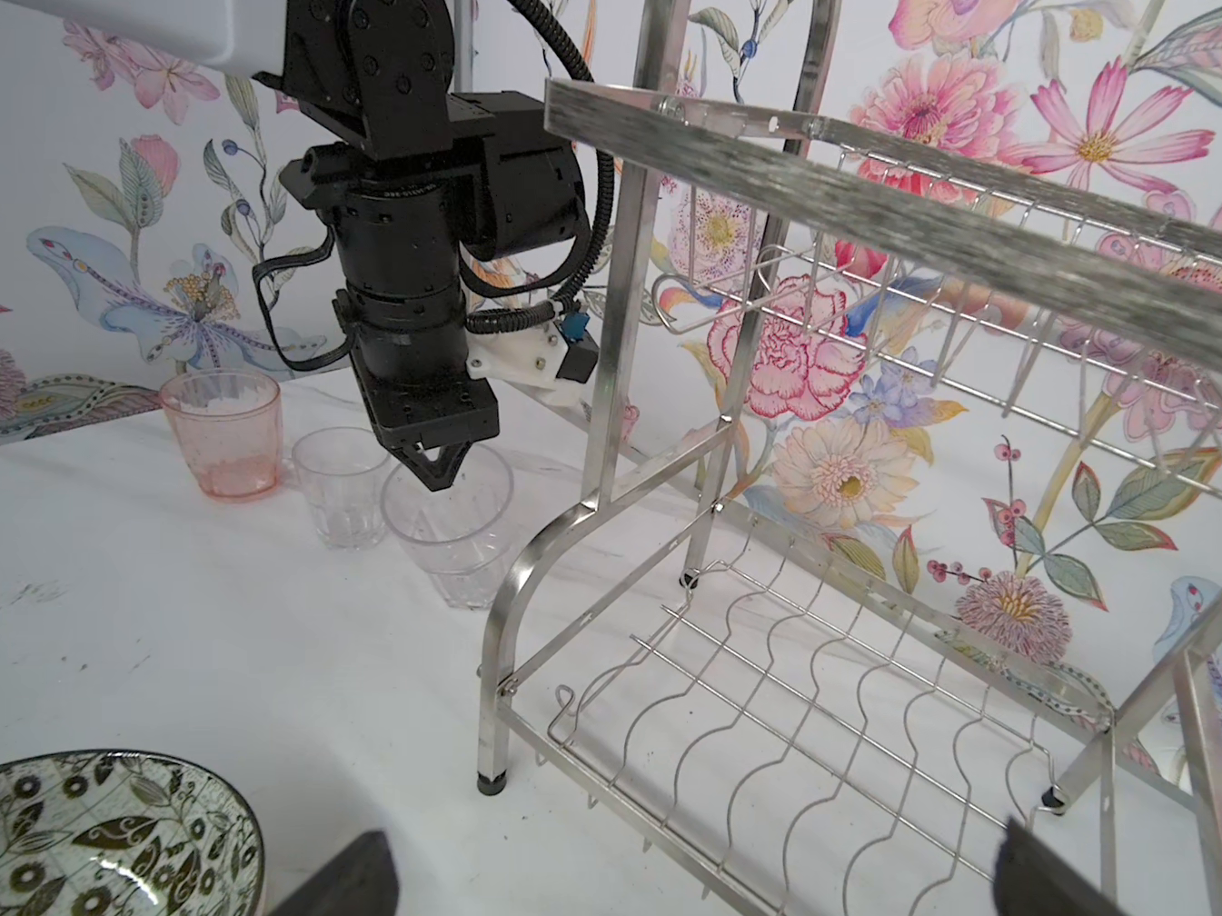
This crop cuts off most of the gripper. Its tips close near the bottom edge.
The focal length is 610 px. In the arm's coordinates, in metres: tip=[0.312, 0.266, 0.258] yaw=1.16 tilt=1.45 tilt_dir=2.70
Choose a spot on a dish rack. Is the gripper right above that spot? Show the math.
Dish rack: at (794, 721)
Going straight down, the gripper lands: below the picture
Gap right in the picture ≈ 0.136 m
Gap up in the picture ≈ 0.238 m
Picture right, in the arm's axes = (cos(yaw), sin(yaw)) = (cos(1.16), sin(1.16)) = (0.399, 0.917)
Picture up, in the arm's axes = (-sin(yaw), cos(yaw)) = (-0.917, 0.399)
Move = gap right · picture right + gap up · picture up = 0.136 · (0.399, 0.917) + 0.238 · (-0.917, 0.399) = (-0.164, 0.220) m
New position = tip + move = (0.312, 0.266) + (-0.164, 0.220) = (0.148, 0.486) m
Distance to move = √((-0.164)² + 0.220²) = 0.274 m
Lined up (within 0.02 m)? 0.274 ≥ 0.02, so no
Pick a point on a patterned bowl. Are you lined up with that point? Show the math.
Patterned bowl: at (49, 888)
Going straight down, the gripper lands: below the picture
Gap right in the picture ≈ -0.200 m
Gap up in the picture ≈ 0.070 m
Picture right, in the arm's axes = (cos(yaw), sin(yaw)) = (cos(1.16), sin(1.16)) = (0.399, 0.917)
Picture up, in the arm's axes = (-sin(yaw), cos(yaw)) = (-0.917, 0.399)
Move = gap right · picture right + gap up · picture up = -0.200 · (0.399, 0.917) + 0.070 · (-0.917, 0.399) = (-0.144, -0.155) m
New position = tip + move = (0.312, 0.266) + (-0.144, -0.155) = (0.168, 0.111) m
Distance to move = √((-0.144)² + (-0.155)²) = 0.212 m
Lined up (within 0.02 m)? 0.212 ≥ 0.02, so no
